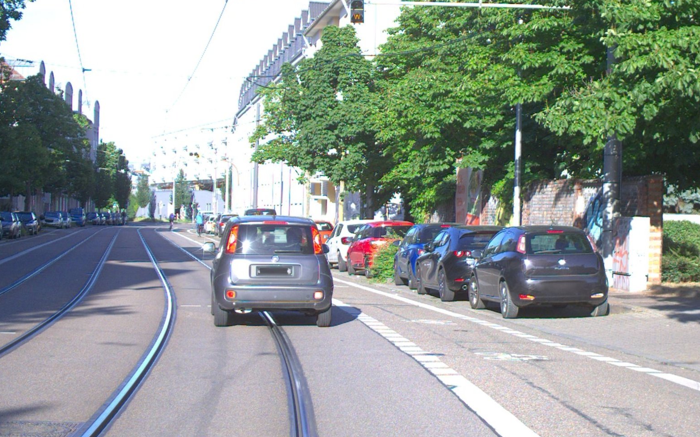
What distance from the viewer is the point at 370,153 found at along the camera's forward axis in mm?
52560

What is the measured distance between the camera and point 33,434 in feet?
34.9

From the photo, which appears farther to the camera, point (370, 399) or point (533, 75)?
point (533, 75)

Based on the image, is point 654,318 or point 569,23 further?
point 569,23

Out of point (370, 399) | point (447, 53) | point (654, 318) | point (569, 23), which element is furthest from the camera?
point (447, 53)

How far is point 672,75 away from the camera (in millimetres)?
27041

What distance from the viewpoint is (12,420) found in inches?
443

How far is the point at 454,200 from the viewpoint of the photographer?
48009 mm

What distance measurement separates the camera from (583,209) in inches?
1389

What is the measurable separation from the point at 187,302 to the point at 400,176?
28855 mm

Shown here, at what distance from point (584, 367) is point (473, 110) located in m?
23.8

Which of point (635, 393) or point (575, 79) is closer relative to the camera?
point (635, 393)

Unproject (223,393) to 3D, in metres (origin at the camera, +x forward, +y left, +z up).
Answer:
(13.32, 1.09, -1.49)

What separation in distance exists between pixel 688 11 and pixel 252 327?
378 inches

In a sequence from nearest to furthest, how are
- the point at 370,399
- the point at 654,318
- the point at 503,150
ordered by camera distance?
the point at 370,399 → the point at 654,318 → the point at 503,150

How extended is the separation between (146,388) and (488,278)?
1423 centimetres

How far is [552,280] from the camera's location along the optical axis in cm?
2440

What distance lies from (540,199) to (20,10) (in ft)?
44.2

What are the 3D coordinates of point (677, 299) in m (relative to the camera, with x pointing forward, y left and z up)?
(27.37, -5.81, -1.42)

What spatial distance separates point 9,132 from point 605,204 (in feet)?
135

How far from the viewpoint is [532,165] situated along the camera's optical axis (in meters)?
38.8

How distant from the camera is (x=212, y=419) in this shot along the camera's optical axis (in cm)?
1149

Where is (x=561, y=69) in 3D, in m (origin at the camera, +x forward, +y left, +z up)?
(35.43, -4.85, 3.41)
